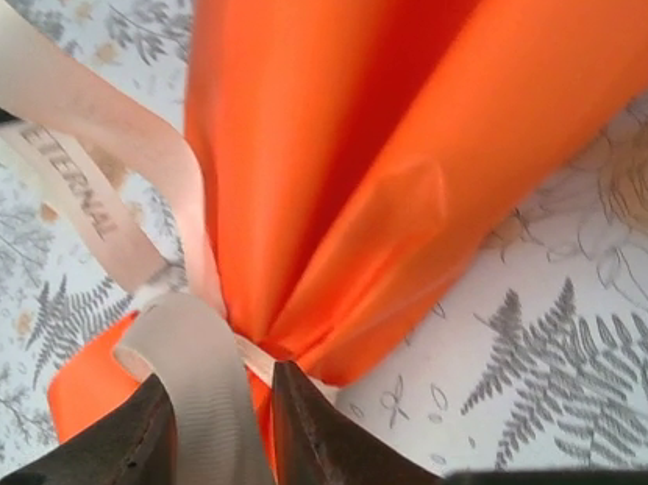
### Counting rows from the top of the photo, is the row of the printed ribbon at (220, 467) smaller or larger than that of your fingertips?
The row number is larger for the printed ribbon at (220, 467).

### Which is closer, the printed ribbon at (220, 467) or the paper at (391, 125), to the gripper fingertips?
The printed ribbon is the closer one.

